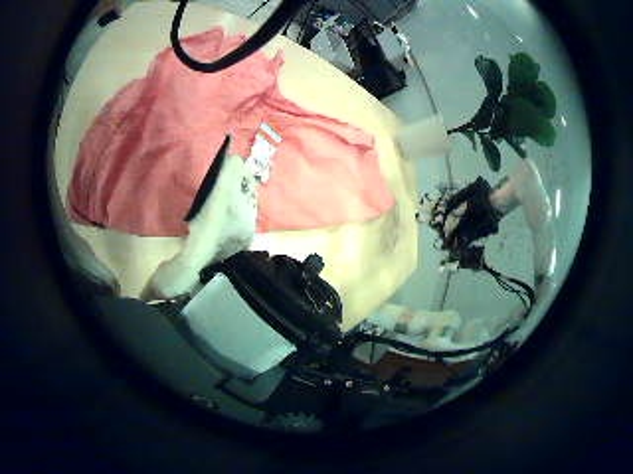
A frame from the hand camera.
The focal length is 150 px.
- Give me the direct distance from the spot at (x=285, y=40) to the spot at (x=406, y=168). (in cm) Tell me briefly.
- About 66.1 cm.
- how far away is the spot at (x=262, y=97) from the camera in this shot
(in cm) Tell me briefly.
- Maybe 19.9 cm.
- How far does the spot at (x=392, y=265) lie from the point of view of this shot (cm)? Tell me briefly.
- The depth is 41.1 cm.
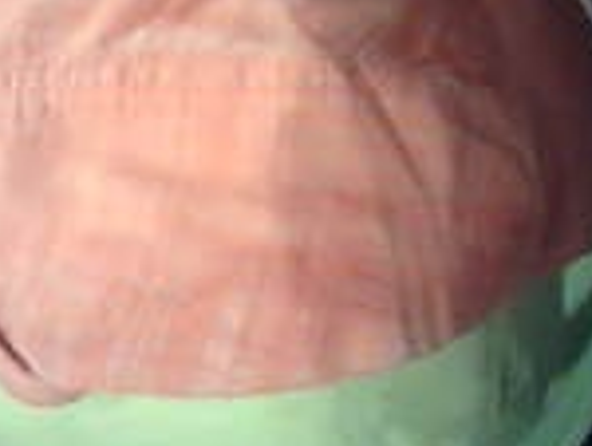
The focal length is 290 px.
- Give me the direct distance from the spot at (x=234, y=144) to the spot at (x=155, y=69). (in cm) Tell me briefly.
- About 2.7 cm.
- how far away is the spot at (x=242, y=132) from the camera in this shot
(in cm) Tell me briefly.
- Maybe 6.9 cm.
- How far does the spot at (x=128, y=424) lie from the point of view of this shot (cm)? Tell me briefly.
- The depth is 8.9 cm.
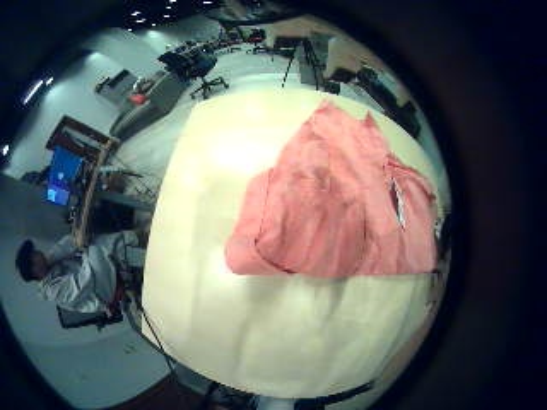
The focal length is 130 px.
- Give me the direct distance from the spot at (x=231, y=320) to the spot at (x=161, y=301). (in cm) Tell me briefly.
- About 17.1 cm.
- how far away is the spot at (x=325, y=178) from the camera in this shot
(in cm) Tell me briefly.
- Maybe 10.7 cm.
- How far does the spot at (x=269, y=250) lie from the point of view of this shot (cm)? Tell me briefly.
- The depth is 10.2 cm.
